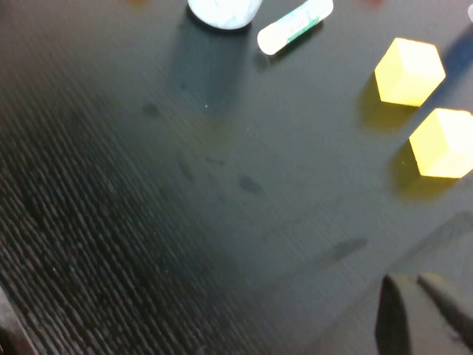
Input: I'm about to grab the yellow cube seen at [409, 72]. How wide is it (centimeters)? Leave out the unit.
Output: 5.6
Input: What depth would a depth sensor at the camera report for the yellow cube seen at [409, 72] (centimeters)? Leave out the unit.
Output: 35.1
